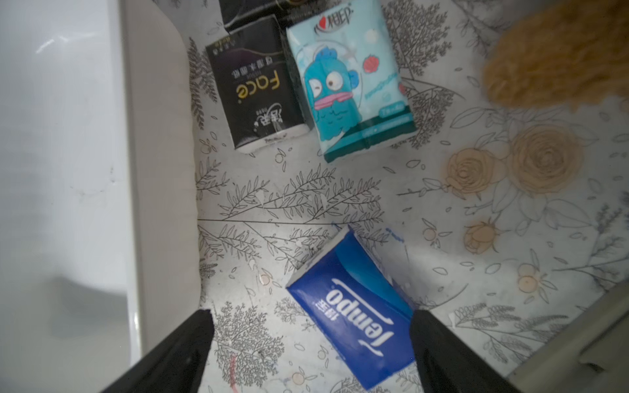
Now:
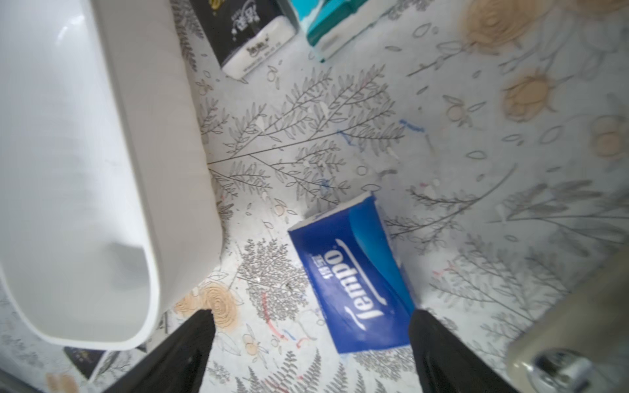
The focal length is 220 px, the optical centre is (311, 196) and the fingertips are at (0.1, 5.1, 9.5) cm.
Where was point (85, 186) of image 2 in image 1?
[40, 208]
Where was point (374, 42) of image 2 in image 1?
[375, 160]
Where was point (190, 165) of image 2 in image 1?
[182, 212]
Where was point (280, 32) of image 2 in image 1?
[297, 131]
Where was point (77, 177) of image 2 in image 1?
[32, 196]
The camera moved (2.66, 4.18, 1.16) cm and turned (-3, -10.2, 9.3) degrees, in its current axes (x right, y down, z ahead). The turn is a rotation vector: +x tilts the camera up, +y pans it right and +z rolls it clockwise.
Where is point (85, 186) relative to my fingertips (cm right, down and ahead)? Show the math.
Same point in image 1: (40, 208)
Lens distortion: small
With the camera's turn undone = (40, 208) rotated by (3, 10.2, -9.3) degrees = (126, 229)
Disparity in y = 229 − 186 = 43 px
Pixels from centre = 229 − 196 = 33 px
Depth = (focal length × move down − pixels from centre × move ahead) ÷ disparity = (220 × 4.18 − 33 × 1.16) ÷ 43 = (919.6 − 38.28) ÷ 43 = 881.32 ÷ 43 = 20.5 cm
Right of the camera = (x − centre x) × depth ÷ focal length = (85 − 311) × 20.5 ÷ 220 = -21.1 cm
Down from the camera = (y − centre y) × depth ÷ focal length = (186 − 196) × 20.5 ÷ 220 = -0.9 cm
Offset = (right, down, depth) − fingertips = (-21.1, -0.9, 20.5) − (0.1, 5.1, 9.5) = (-21.2, -6.0, 11.0) cm
Would the fingertips close on that exact spot? no
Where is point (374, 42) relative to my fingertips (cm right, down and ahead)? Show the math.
Same point in image 1: (375, 160)
Lens distortion: small, but non-square pixels can throw off triangulation
Estimated depth ≈ 12.3 cm
Right of the camera ≈ 3.5 cm
Down from the camera ≈ -8.0 cm
Offset = (right, down, depth) − fingertips = (3.5, -8.0, 12.3) − (0.1, 5.1, 9.5) = (3.4, -13.1, 2.8) cm
Would the fingertips close on that exact spot? no
